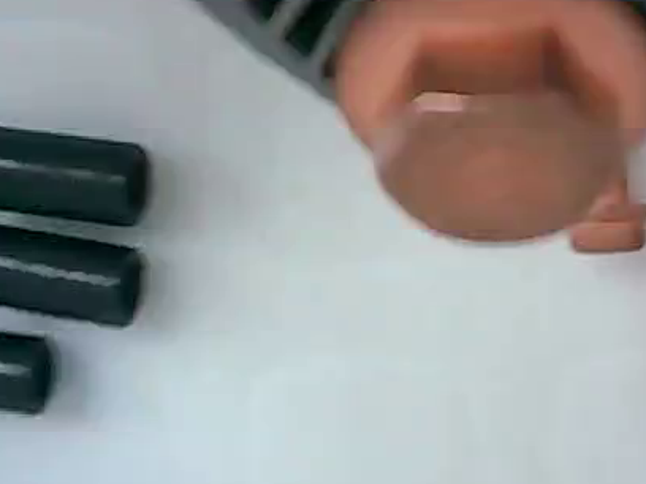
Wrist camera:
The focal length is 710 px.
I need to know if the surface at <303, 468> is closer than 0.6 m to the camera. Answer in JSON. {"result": true}
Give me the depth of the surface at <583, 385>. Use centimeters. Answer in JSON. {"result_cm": 22.6}
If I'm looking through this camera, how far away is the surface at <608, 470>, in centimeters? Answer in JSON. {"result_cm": 22.5}
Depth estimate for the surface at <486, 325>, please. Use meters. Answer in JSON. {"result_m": 0.228}
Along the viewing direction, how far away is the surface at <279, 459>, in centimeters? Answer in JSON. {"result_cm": 22.6}
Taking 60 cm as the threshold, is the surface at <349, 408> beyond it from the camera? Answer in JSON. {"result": false}
